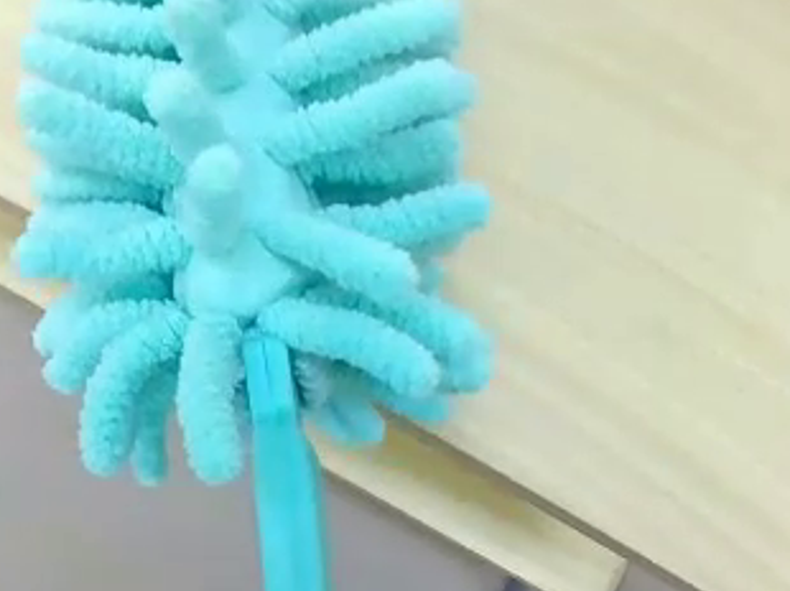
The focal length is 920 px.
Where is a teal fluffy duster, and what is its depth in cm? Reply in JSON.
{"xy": [243, 95], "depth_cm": 13.9}
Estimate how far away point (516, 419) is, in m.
0.182
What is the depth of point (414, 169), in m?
0.142
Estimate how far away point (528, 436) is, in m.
0.181
